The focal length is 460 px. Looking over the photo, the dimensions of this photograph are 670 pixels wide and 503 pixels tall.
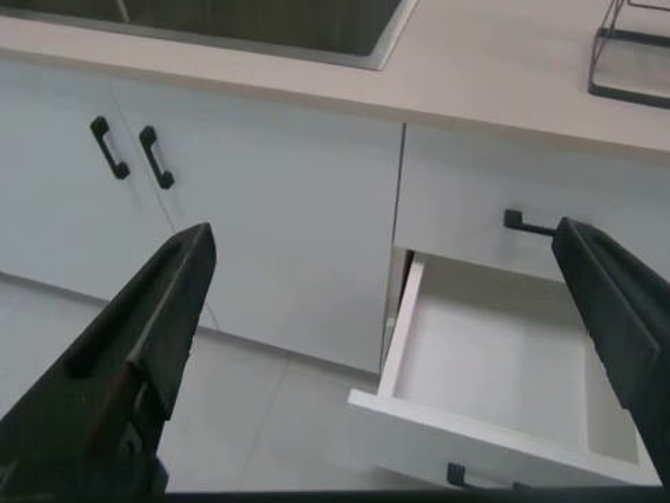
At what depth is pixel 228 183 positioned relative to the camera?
66.8 centimetres

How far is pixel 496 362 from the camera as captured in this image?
73.6 cm

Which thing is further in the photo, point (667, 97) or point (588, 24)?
point (588, 24)

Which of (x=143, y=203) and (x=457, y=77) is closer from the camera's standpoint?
(x=457, y=77)

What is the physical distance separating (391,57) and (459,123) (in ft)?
0.474

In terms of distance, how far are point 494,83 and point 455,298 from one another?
409 mm

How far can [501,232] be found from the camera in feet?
1.922

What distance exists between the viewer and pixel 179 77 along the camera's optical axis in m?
0.530

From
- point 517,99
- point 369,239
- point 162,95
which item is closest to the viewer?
point 517,99

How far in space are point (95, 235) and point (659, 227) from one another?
36.26 inches

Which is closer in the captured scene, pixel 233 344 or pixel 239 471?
pixel 239 471

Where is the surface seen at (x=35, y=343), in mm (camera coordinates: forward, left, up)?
(1188, 771, -235)

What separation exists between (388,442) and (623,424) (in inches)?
12.00

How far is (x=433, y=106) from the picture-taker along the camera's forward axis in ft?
1.564

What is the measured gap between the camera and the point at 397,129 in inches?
20.20

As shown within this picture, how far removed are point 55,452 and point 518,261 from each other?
0.623 metres

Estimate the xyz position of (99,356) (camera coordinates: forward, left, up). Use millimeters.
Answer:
(82, 42, -19)

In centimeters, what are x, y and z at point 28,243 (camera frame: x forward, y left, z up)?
(100.9, 66.8, 1.7)

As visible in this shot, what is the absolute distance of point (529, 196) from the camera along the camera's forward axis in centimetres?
52.9

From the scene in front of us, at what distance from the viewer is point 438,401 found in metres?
0.695

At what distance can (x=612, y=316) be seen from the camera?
9.8 cm

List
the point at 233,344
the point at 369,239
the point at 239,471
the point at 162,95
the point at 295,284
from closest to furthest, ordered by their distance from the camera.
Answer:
the point at 162,95 → the point at 369,239 → the point at 295,284 → the point at 239,471 → the point at 233,344

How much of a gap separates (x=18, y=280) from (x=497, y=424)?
4.312 feet
